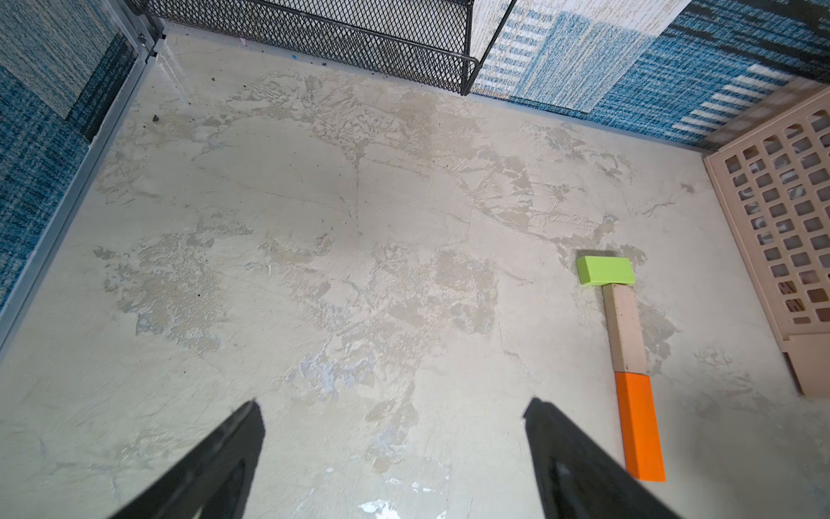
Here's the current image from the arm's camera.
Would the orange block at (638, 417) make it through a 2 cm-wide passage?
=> no
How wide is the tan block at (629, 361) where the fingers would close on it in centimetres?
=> 3.7
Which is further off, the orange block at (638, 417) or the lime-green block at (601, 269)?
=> lime-green block
